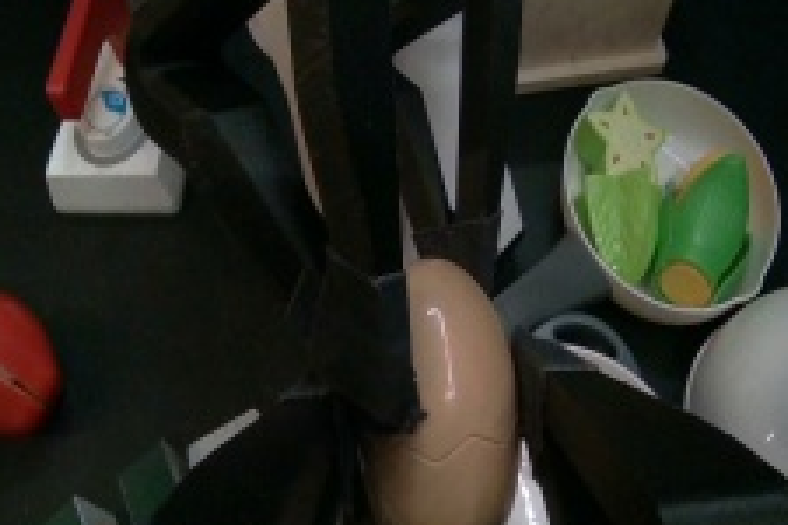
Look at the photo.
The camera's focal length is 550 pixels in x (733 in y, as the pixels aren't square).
### How wide do my fingers need to spread to hold the small white round bowl at column 698, row 124?
Roughly 11.4 cm.

### Looking at this photo, what's the depth of the small white round bowl at column 698, row 124?
Roughly 31.6 cm.

### Could you work out the distance between the small white round bowl at column 698, row 124 and the brown egg at column 443, row 491?
Roughly 28.2 cm.

